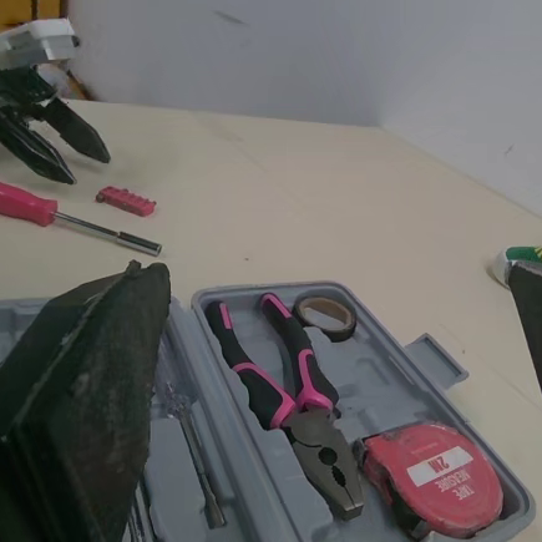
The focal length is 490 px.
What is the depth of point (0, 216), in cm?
36.6
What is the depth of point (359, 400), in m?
0.272
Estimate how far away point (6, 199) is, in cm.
36.4
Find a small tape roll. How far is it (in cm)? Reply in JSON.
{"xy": [327, 314], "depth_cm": 34.1}
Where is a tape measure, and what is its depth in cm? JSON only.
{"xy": [437, 482], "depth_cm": 22.3}
